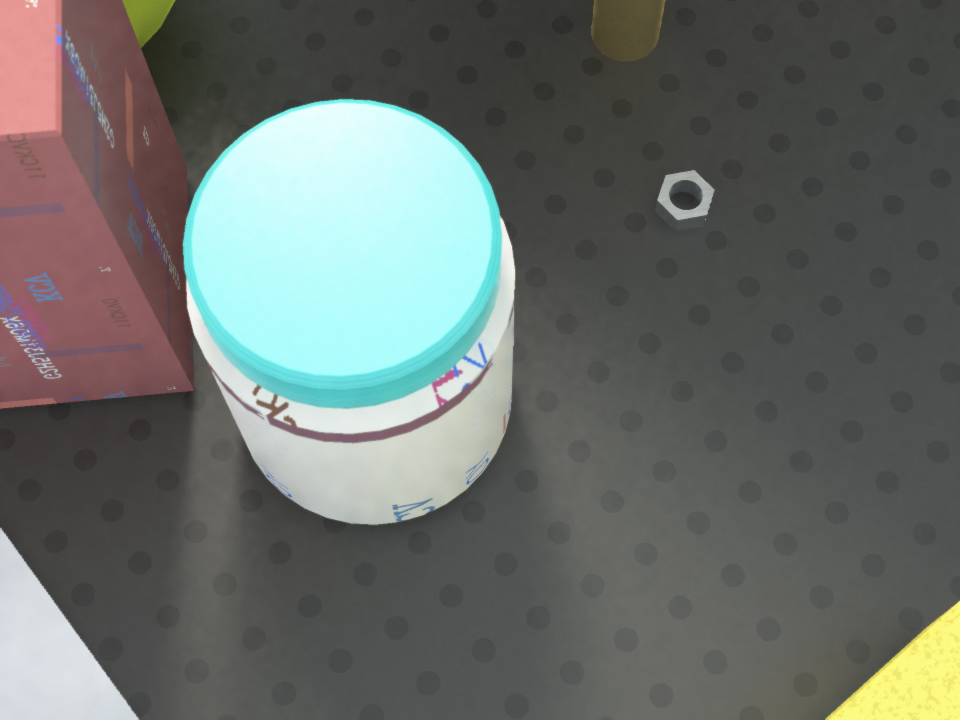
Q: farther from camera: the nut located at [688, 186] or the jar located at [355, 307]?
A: It would be the nut.
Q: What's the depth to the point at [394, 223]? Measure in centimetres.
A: The depth is 30.7 cm.
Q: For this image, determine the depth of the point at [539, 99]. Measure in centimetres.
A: Depth: 42.3 cm.
